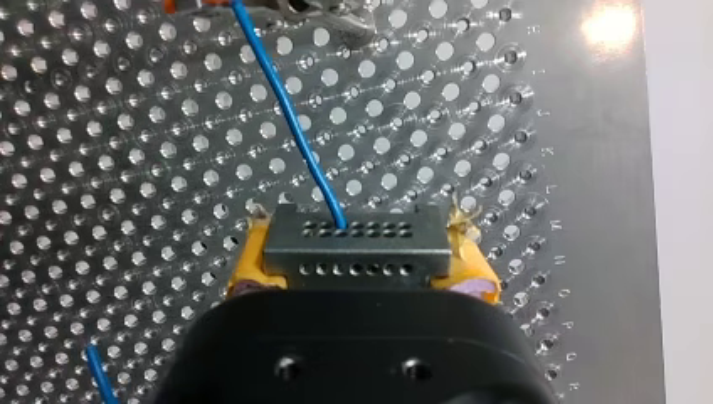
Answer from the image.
what is distance of the point at <256, 143> to the camera
(Unit: meters) Leave out the unit. Answer: 0.282
Distance of the point at <64, 305> relative to the point at <256, 143> in meters? Leave out the unit. Answer: 0.174
Find the distance between the point at <106, 83> and the point at <121, 300>. (Unit: meters) Leave out the unit. Answer: 0.135
Guess how far the point at <106, 83> is from the lens. (Unit: meters) Leave out the unit. Answer: 0.284
Order the point at <64, 305> and the point at <407, 51> by distance to the camera: which is closest? Answer: point at <407, 51>
Looking at this photo, what's the depth of the point at <121, 300> in meters? Leave out the unit. Answer: 0.323
